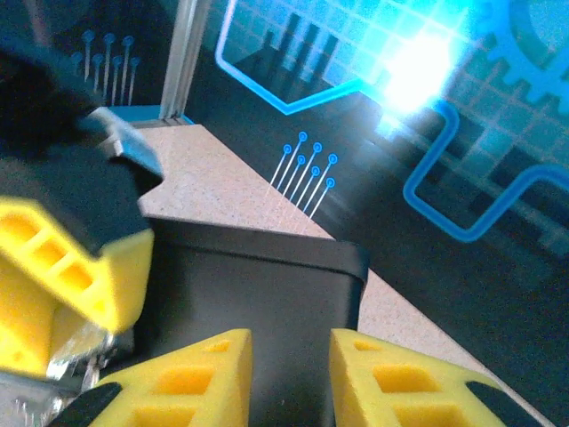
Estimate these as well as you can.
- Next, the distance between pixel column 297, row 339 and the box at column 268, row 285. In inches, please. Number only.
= 1.1
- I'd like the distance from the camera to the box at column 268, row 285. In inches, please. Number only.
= 6.3
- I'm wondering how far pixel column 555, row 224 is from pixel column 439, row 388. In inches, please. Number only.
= 19.7
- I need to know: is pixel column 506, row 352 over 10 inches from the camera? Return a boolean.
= true
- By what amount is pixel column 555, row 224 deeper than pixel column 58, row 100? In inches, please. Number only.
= 12.6
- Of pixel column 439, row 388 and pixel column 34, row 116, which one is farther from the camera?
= pixel column 34, row 116
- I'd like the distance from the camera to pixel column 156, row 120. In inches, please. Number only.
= 31.7
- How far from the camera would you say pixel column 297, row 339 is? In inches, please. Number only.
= 5.8
